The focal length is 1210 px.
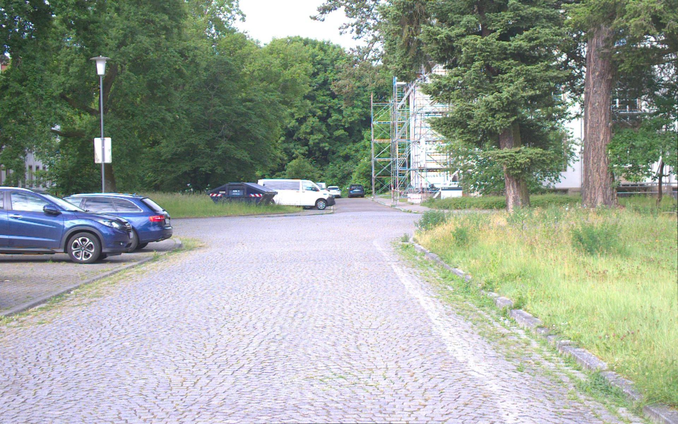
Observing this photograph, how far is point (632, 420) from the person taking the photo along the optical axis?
781 cm

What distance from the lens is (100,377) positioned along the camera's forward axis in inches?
371

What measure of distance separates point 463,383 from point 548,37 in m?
28.0

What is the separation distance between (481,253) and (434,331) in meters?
9.58

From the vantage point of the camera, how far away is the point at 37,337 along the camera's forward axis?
1214 centimetres

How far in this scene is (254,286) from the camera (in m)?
17.4

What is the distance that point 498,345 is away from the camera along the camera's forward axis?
11318mm

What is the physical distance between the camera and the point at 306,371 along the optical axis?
967 cm

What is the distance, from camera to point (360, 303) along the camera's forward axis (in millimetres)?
14888

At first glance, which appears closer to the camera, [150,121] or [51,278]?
[51,278]

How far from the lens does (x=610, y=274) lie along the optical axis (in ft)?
53.7

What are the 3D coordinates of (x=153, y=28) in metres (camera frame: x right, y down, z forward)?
(-11.95, -11.58, 78.85)

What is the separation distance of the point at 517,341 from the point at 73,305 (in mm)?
6859

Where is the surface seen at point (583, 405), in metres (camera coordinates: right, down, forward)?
(1.70, 1.36, 8.37)

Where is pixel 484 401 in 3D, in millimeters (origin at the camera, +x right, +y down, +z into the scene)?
(1002, 1307, 8217)

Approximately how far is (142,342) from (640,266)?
29.6ft

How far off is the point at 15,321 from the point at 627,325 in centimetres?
724

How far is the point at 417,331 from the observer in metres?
12.3

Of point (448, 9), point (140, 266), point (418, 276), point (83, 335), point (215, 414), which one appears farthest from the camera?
point (448, 9)

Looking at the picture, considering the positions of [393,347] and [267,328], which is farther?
[267,328]

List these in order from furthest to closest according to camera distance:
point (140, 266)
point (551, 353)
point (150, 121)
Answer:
point (150, 121) → point (140, 266) → point (551, 353)

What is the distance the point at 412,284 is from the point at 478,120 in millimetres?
20269
